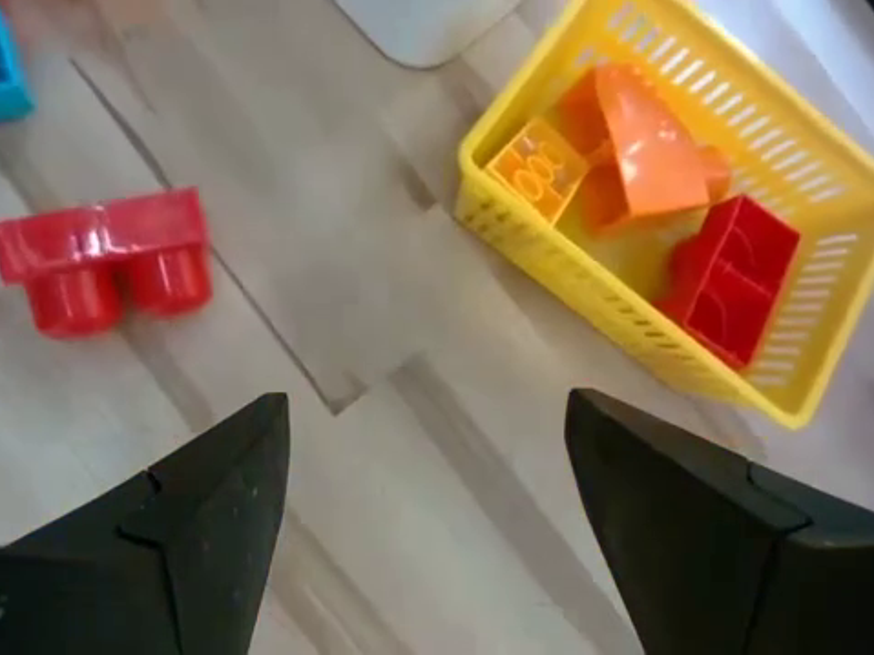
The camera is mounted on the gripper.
Which way would you flick the orange block seen at <537, 176>, right or left from the camera's view, to widen its gap to the red block seen at <734, 272>?
=> left
After img = np.fliplr(img), which side of the red block seen at <734, 272> is the orange block seen at <537, 176> on, left or right?
=> right
Is it true that the part of the yellow basket seen at <635, 336> is anywhere but the right half of the image?
=> no
